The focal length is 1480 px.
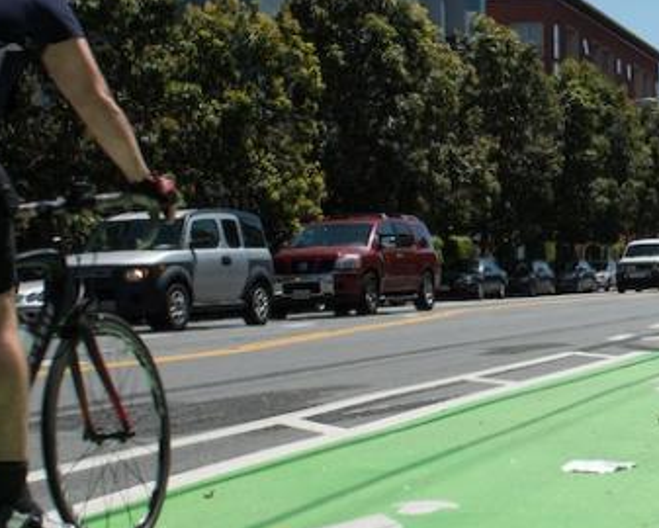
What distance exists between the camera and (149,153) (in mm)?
29555

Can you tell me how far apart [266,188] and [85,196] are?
94.5ft

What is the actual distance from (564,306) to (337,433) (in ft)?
70.3

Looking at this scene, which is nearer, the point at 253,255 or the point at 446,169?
the point at 253,255

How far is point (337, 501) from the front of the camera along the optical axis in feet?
20.1

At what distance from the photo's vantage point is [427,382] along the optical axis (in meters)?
11.3

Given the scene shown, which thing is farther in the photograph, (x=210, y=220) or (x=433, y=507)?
(x=210, y=220)

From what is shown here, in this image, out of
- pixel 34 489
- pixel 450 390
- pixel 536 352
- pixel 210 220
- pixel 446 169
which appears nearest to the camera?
pixel 34 489

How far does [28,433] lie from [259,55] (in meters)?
30.2

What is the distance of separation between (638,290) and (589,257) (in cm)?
2305

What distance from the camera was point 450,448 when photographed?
25.2 ft

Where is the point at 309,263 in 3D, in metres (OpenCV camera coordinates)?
(-0.33, -0.02, 25.96)

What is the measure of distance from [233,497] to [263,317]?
56.9 ft

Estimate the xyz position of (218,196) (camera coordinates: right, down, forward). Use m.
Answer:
(-2.45, -1.50, 33.00)

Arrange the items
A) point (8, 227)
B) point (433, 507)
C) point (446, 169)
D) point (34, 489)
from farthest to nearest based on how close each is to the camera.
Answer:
point (446, 169) → point (433, 507) → point (34, 489) → point (8, 227)

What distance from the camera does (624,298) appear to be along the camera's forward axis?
36246mm

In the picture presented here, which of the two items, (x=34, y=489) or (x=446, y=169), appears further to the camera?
(x=446, y=169)

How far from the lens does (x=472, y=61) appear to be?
5429cm

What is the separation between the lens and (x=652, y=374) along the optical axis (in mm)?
12060

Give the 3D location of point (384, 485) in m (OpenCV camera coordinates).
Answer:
(0.24, 0.97, 6.51)

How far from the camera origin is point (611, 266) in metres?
65.7

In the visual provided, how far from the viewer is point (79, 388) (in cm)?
490

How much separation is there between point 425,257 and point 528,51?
91.7 feet
